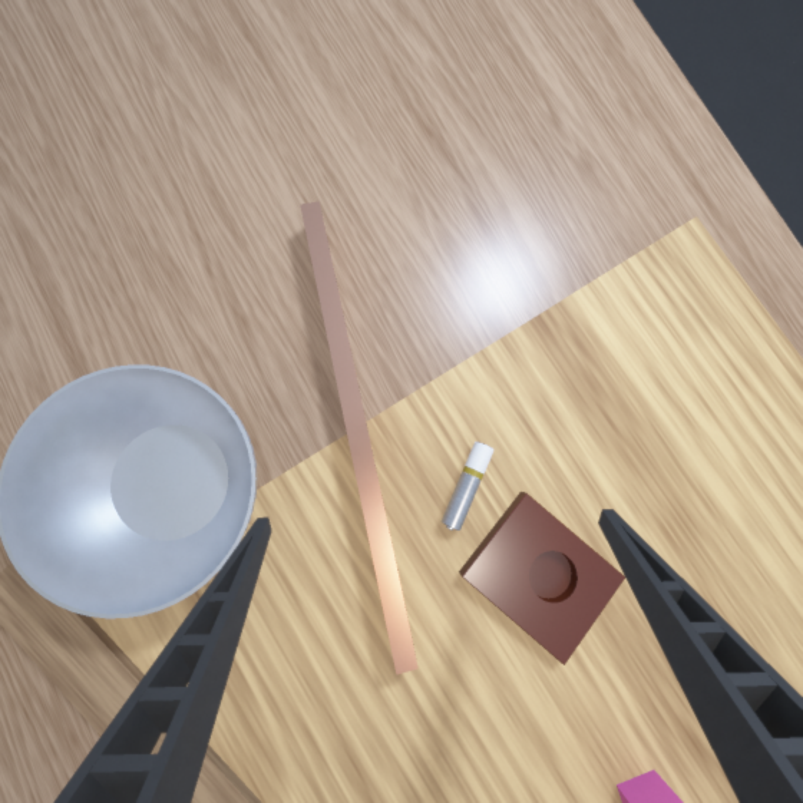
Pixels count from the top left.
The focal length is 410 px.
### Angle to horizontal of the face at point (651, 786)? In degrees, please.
90

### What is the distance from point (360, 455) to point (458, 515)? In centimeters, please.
6

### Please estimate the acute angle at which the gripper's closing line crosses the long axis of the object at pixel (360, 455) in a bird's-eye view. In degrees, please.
79

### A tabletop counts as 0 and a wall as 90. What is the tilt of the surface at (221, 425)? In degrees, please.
51

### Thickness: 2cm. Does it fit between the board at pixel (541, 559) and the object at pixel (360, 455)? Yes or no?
Yes.

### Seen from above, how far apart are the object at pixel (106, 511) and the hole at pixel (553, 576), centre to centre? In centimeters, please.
19

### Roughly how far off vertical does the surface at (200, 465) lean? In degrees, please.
90

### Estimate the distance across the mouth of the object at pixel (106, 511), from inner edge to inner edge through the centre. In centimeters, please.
10

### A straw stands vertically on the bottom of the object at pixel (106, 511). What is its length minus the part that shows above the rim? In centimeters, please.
3

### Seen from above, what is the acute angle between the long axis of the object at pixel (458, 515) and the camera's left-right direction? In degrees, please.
65

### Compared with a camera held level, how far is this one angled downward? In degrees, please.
81

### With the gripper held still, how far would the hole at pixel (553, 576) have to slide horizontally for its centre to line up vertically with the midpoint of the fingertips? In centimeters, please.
8

